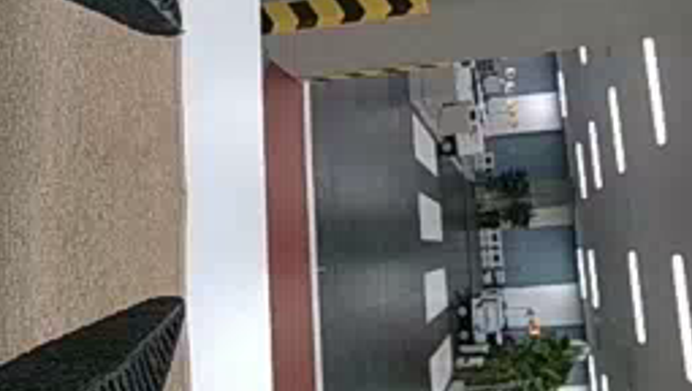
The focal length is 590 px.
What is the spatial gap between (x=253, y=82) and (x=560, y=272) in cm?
977.0

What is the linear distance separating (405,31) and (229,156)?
2076mm

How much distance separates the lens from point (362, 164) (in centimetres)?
444.1

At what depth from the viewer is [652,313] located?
7.134 meters

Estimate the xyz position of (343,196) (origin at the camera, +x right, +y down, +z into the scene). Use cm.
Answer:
(-0.7, 0.5, 389.7)

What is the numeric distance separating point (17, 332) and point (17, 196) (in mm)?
66

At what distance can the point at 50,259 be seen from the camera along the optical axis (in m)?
0.324

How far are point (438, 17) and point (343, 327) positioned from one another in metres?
2.071

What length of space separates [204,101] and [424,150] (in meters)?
7.262

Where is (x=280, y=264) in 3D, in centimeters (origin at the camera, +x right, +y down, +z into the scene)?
(-29.4, 31.8, 281.3)

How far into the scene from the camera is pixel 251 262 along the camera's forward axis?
56.9cm

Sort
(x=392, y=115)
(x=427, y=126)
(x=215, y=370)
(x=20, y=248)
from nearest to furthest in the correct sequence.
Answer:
(x=20, y=248)
(x=215, y=370)
(x=392, y=115)
(x=427, y=126)

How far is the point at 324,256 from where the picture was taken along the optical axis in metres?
3.444

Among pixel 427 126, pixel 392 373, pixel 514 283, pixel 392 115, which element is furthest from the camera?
pixel 514 283

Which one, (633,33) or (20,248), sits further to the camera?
(633,33)

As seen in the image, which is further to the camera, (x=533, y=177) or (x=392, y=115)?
(x=533, y=177)

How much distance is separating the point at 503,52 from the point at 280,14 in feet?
3.625

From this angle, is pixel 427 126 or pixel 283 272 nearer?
pixel 283 272

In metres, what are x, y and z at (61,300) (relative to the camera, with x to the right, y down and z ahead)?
(-0.148, 0.054, 0.327)

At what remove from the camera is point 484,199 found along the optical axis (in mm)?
9942

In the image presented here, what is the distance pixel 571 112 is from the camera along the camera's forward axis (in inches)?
341.02

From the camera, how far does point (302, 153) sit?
3.195 meters

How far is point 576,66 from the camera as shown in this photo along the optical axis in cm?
872.6
